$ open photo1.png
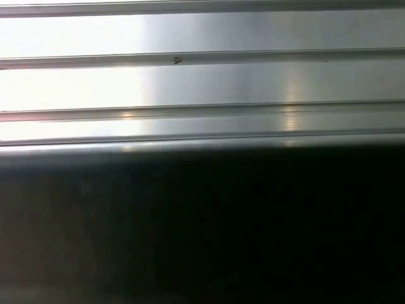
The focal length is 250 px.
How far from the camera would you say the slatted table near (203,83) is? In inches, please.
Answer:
about 7.4 inches
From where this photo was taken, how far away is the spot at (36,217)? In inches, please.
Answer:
about 6.4 inches
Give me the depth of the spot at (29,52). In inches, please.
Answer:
about 7.3 inches
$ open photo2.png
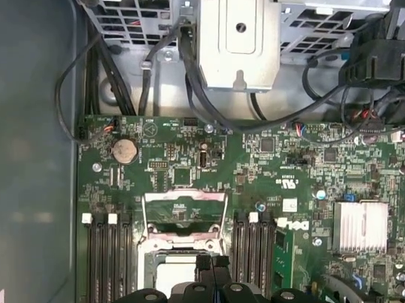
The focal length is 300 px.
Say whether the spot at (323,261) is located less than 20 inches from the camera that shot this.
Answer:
yep
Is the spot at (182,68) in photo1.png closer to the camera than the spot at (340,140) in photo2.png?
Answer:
yep
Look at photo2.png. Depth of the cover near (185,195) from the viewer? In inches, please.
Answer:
about 10.0 inches
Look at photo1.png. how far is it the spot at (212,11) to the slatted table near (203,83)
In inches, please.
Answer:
about 2.2 inches
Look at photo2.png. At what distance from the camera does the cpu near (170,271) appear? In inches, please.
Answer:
about 9.6 inches
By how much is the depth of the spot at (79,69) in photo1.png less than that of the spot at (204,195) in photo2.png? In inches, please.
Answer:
2.6 inches
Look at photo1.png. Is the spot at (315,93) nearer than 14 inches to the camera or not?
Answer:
yep
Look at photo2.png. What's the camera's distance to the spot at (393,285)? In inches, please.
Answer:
about 10.8 inches
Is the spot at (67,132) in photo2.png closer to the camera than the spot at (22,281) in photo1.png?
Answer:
nope
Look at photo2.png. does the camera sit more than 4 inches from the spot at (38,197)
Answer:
yep
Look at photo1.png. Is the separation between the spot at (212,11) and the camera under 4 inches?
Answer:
nope
